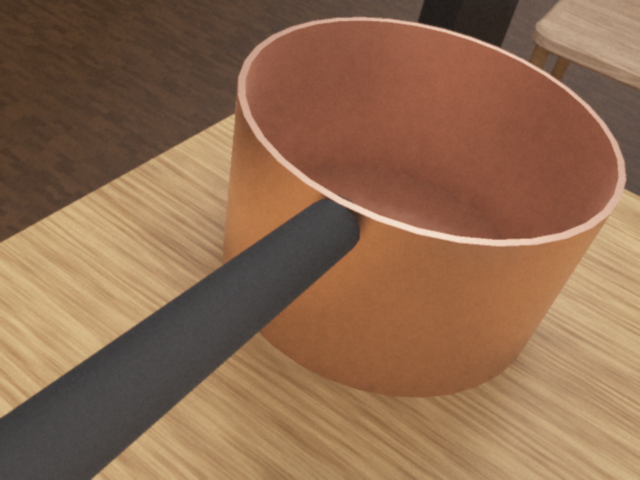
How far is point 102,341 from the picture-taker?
30.5cm

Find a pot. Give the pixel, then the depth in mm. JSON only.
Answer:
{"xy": [396, 283], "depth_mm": 264}

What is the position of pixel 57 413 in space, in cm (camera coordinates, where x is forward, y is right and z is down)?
(14.5, -5.3, 3.5)

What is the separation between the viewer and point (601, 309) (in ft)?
1.24

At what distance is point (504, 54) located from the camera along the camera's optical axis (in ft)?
1.20

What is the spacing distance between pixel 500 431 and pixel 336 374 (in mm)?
75

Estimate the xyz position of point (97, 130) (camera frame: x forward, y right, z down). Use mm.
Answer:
(1531, -477, -235)

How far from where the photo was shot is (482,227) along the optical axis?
0.41 metres

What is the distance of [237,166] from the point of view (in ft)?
0.98

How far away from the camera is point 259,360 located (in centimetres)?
31.3

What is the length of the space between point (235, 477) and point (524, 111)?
232 mm

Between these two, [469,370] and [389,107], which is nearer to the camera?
[469,370]

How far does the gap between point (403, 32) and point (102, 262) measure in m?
0.19

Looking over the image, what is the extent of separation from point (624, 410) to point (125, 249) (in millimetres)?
247

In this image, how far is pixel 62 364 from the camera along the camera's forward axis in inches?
11.52

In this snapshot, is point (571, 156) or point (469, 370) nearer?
point (469, 370)

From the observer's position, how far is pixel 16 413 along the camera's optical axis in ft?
0.47

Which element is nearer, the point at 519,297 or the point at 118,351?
the point at 118,351
